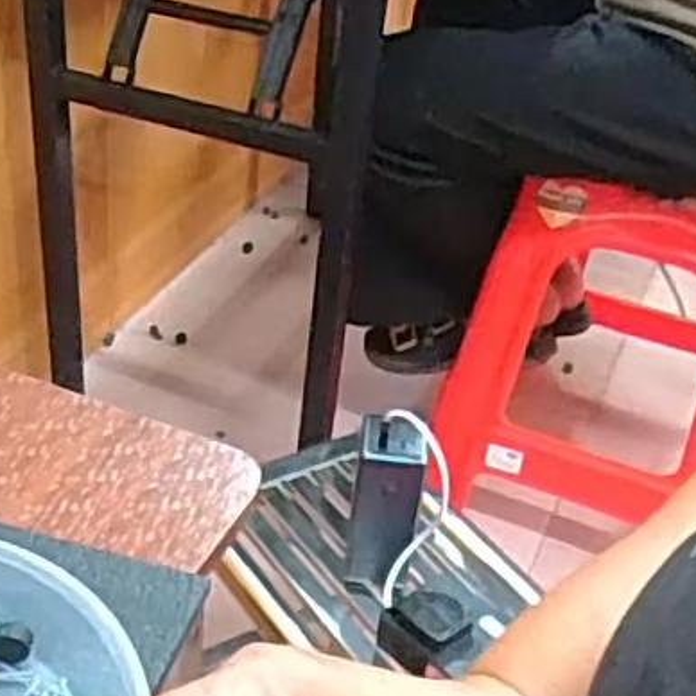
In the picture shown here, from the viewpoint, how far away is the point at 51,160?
1.503m

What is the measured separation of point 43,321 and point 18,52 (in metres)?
0.372

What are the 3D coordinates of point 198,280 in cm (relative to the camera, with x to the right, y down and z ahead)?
(-26.4, -11.6, 189.7)

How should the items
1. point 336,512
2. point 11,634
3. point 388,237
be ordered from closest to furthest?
point 11,634 → point 336,512 → point 388,237

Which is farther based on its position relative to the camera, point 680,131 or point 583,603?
point 680,131

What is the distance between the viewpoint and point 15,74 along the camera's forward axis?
1377 mm

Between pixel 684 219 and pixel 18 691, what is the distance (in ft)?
3.075

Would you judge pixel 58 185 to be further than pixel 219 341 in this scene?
No

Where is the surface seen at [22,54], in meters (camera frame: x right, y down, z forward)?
(-0.415, -0.372, 1.374)

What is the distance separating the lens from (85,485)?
58.5cm

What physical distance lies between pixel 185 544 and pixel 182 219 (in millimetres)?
1702

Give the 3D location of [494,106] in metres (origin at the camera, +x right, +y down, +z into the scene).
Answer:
(0.138, -0.231, 1.087)

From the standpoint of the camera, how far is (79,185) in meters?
2.132

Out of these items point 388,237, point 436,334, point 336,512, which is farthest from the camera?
point 436,334

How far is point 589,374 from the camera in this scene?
1.673 metres

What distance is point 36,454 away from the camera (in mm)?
606

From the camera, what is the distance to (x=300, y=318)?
171.3 cm

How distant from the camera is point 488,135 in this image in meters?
1.123

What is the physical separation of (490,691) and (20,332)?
131.4cm

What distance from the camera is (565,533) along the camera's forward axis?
1382mm

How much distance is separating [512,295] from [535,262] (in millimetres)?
48

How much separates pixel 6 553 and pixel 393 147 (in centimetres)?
77.0

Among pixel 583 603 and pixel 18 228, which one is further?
pixel 18 228
